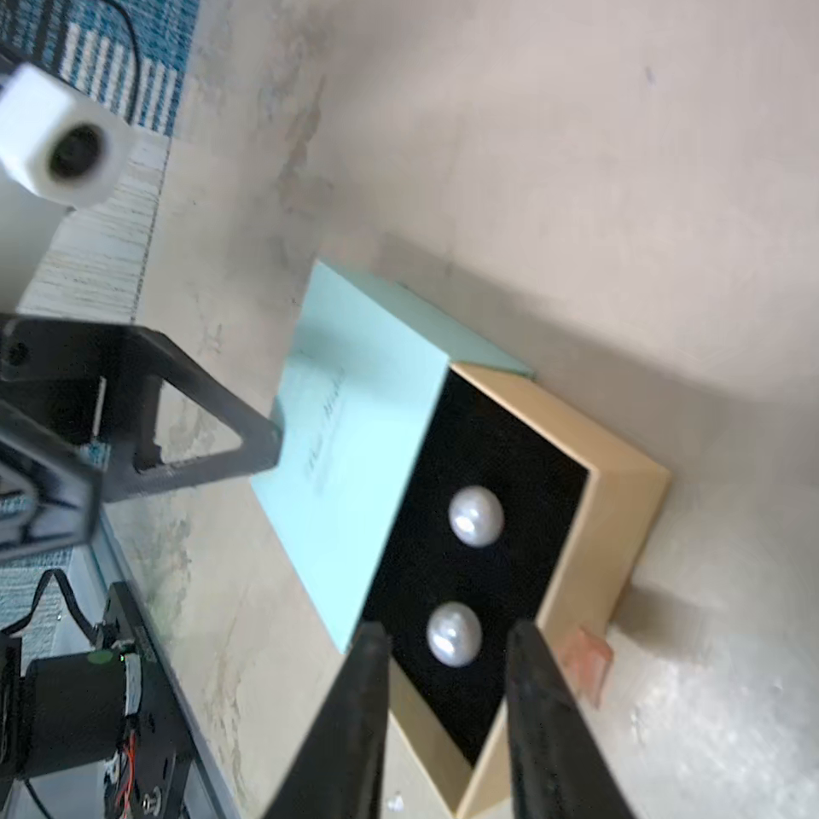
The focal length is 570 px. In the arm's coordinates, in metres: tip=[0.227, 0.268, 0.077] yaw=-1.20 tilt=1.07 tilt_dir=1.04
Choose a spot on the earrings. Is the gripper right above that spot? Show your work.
Earrings: at (475, 515)
Going straight down, the gripper lands at: (662, 621)
Error right in the picture ≈ -0.030 m
Error up in the picture ≈ 0.022 m
Picture right, in the arm's axes = (cos(yaw), sin(yaw)) = (cos(-1.20), sin(-1.20)) = (0.362, -0.932)
Picture up, in the arm's axes = (-sin(yaw), cos(yaw)) = (0.932, 0.362)
Move = error right · picture right + error up · picture up = -0.030 · (0.362, -0.932) + 0.022 · (0.932, 0.362) = (0.010, 0.036) m
New position = tip + move = (0.227, 0.268) + (0.010, 0.036) = (0.237, 0.304) m
Distance to move = √(0.010² + 0.036²) = 0.037 m
Lined up (within 0.02 m)? 0.037 ≥ 0.02, so no
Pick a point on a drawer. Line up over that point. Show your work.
Drawer: at (612, 529)
Going straight down, the gripper lands at: (662, 621)
Error right in the picture ≈ 0.001 m
Error up in the picture ≈ 0.020 m
Picture right, in the arm's axes = (cos(yaw), sin(yaw)) = (cos(-1.20), sin(-1.20)) = (0.362, -0.932)
Picture up, in the arm's axes = (-sin(yaw), cos(yaw)) = (0.932, 0.362)
Move = error right · picture right + error up · picture up = 0.001 · (0.362, -0.932) + 0.020 · (0.932, 0.362) = (0.019, 0.006) m
New position = tip + move = (0.227, 0.268) + (0.019, 0.006) = (0.246, 0.274) m
Distance to move = √(0.019² + 0.006²) = 0.01992 m
Lined up already (within 0.02 m)? 0.01992 < 0.02, so yes
